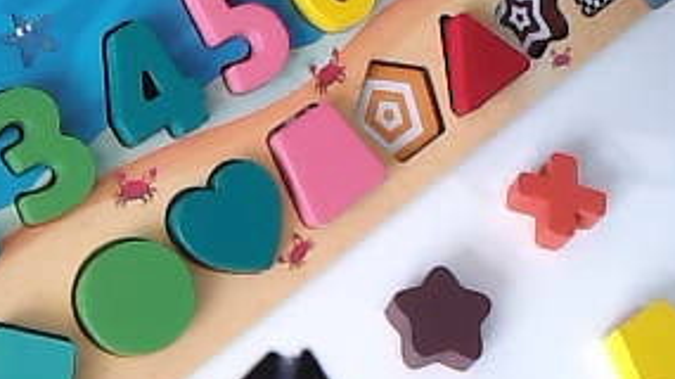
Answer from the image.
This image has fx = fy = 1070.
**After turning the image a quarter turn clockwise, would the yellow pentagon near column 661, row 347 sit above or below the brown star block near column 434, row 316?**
Below.

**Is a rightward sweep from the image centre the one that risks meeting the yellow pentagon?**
Yes.

